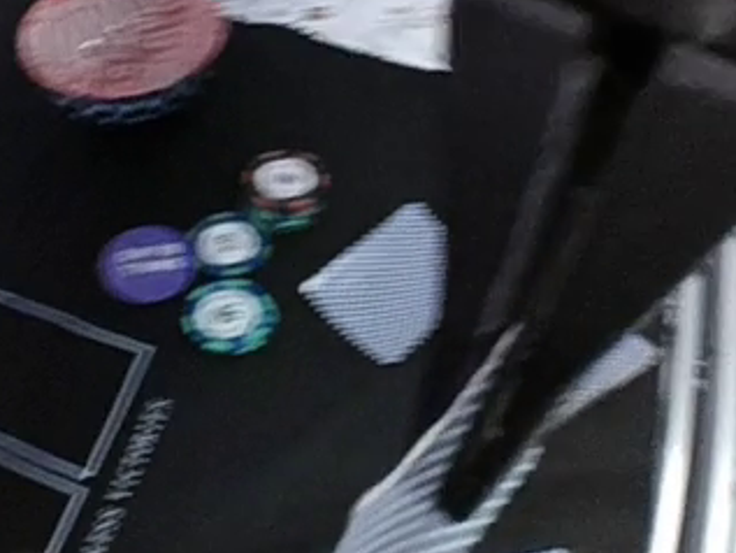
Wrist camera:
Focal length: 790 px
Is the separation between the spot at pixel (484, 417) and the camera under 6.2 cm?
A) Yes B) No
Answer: B)
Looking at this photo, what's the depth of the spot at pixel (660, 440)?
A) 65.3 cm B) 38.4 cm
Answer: B)
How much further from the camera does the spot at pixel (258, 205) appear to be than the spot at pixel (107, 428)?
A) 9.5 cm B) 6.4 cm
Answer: B)
